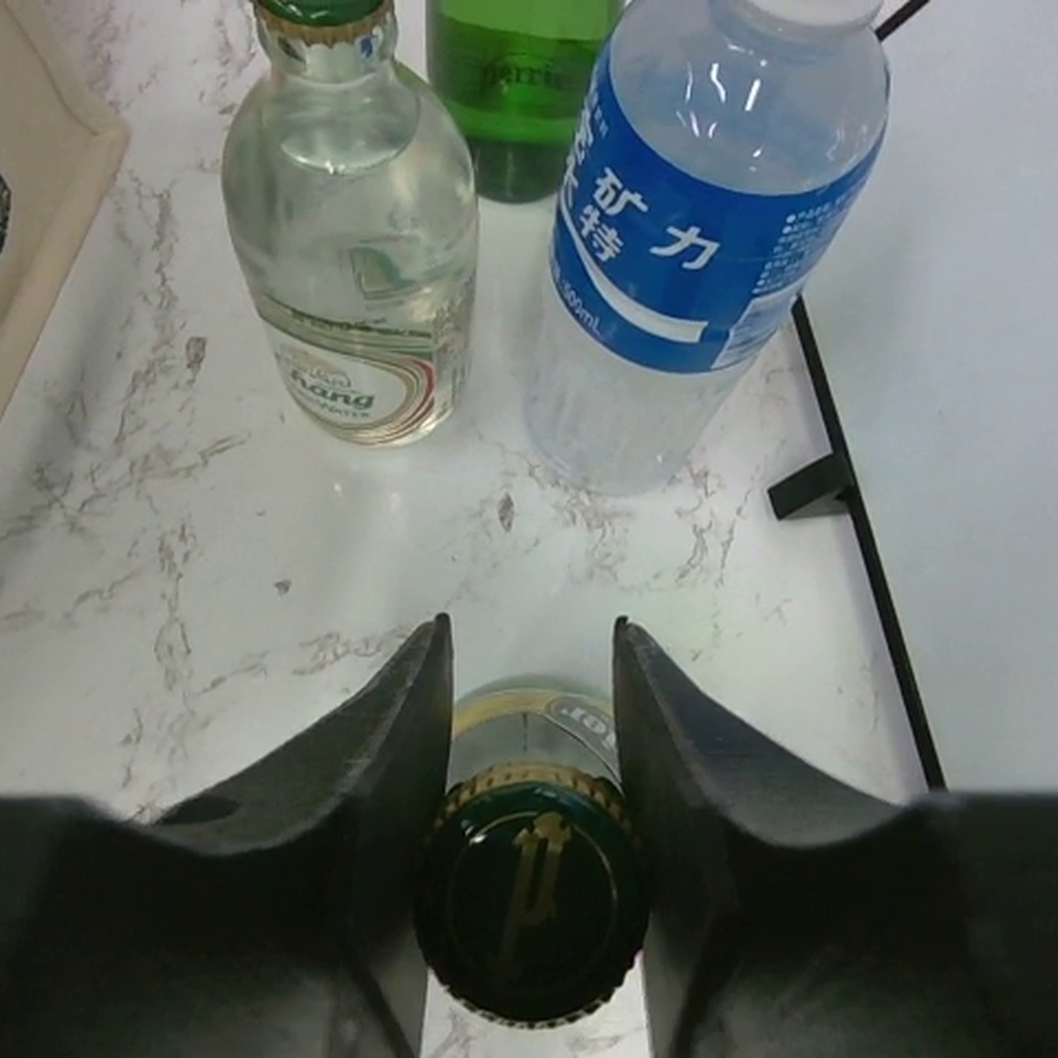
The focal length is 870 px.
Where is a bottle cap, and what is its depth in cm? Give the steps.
Location: (532, 887)
Edge pixels: (422, 876), (646, 913)
Size in pixels = sqrt((646 - 422)^2 + (913 - 876)^2) = 227 px
Actual size: about 2.7 cm
Distance = focal length * actual size / size in pixels = 870 * 2.7 / 227 = 10.3 cm
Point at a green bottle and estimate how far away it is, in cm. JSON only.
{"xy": [512, 60], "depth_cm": 28.1}
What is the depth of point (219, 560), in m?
0.29
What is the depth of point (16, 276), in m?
0.30
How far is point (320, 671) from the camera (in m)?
0.28
